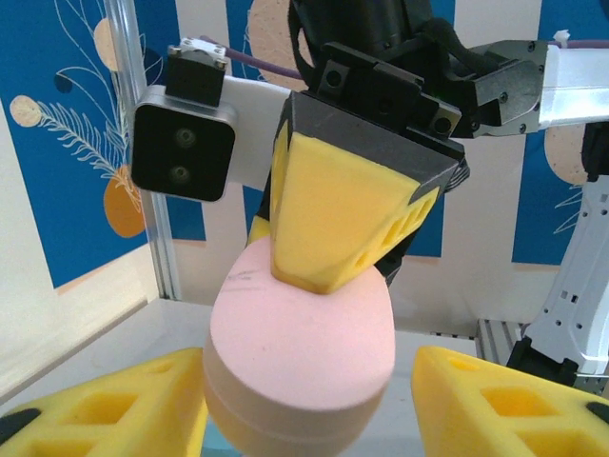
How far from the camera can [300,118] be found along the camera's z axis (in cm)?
10.1

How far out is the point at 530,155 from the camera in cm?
62.9

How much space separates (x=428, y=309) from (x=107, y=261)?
0.680 m

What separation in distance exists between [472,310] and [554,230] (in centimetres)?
21.0

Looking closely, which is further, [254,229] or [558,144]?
[558,144]

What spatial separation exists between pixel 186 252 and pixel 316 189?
2.912ft

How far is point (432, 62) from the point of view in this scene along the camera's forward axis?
21.7 centimetres

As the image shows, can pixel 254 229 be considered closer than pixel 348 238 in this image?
No

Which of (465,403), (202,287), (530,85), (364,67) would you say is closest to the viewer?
(465,403)

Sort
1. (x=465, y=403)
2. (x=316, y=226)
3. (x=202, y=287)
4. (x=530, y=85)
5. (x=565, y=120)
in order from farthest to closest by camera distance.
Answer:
1. (x=202, y=287)
2. (x=565, y=120)
3. (x=530, y=85)
4. (x=316, y=226)
5. (x=465, y=403)

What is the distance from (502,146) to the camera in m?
0.637

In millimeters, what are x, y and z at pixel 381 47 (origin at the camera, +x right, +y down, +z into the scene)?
(39, -93, 192)

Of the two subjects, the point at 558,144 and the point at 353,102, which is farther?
the point at 558,144

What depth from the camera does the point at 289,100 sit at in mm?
121

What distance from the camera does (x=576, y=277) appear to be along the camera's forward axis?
37.2 centimetres

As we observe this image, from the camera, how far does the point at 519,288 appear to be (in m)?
0.698

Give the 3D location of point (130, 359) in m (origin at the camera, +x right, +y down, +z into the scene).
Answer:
(-0.314, 0.237, 0.670)

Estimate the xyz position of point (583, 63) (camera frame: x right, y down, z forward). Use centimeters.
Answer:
(19.7, -11.6, 26.2)

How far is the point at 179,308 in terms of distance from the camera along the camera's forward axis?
0.843 metres

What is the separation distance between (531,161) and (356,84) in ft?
2.012

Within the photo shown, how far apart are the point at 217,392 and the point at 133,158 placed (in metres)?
0.117

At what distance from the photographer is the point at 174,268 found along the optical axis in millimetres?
942

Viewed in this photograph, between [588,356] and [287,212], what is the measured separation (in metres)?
0.409
